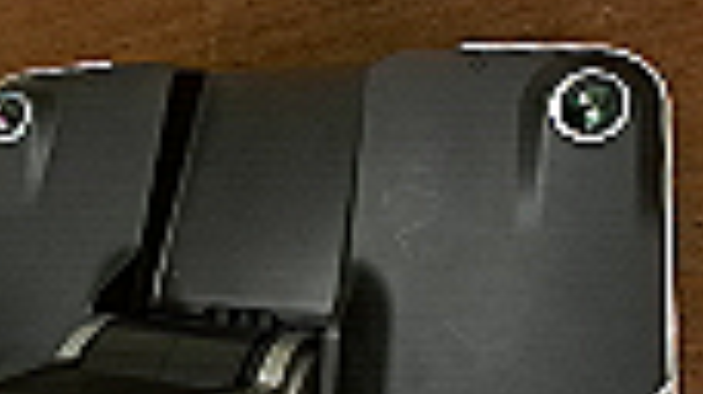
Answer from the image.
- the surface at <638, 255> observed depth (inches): 15.2
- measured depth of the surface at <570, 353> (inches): 15.0
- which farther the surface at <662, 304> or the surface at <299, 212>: surface at <299, 212>
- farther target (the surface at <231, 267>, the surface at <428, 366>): surface at <231, 267>
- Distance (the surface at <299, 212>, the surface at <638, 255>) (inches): 10.6
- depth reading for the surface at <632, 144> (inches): 15.8
